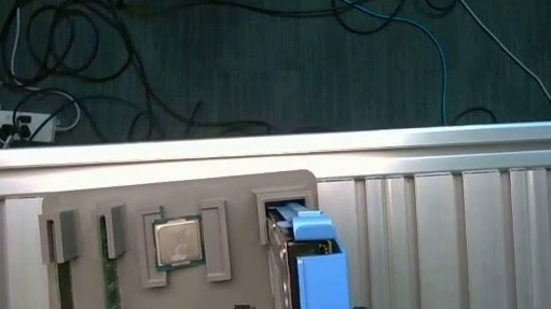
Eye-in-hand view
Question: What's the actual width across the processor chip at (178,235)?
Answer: 3.2 cm

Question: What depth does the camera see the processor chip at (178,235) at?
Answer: 31.1 cm

